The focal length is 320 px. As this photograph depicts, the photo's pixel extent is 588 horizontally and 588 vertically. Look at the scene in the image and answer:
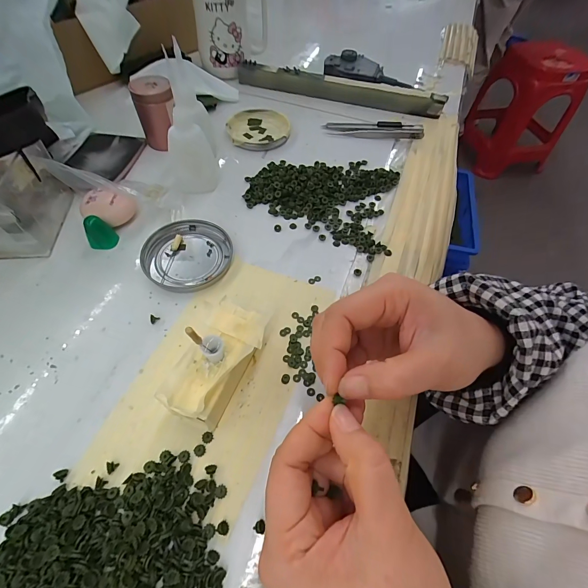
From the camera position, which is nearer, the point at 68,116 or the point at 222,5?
the point at 68,116

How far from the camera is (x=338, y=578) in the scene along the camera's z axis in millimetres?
127

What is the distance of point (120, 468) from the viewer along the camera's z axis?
20.3 centimetres

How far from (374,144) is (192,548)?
1.477 feet

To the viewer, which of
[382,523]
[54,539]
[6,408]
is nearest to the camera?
[382,523]

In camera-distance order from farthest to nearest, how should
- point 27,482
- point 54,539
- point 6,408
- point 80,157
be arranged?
1. point 80,157
2. point 6,408
3. point 27,482
4. point 54,539

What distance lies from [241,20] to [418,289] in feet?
1.53

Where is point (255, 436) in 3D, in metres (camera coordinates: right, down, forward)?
(-0.026, 0.096, 0.217)

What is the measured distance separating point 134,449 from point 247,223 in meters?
0.22

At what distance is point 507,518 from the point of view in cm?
19.0

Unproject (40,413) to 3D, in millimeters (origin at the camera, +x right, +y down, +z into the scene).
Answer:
(-173, 82, 219)

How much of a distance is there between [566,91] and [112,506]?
202.9 centimetres

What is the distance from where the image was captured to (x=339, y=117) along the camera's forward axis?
443mm

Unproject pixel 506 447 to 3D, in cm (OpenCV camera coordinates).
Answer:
(14.0, 10.2, 21.2)

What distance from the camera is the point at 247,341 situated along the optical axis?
219 mm

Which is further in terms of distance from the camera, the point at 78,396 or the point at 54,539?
the point at 78,396

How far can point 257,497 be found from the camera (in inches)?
7.78

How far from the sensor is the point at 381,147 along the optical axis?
42.7cm

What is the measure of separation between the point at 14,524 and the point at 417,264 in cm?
33.8

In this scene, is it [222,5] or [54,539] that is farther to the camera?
[222,5]

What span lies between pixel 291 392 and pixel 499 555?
15.1 centimetres

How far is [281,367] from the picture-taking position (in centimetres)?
24.4

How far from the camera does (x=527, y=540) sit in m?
0.17
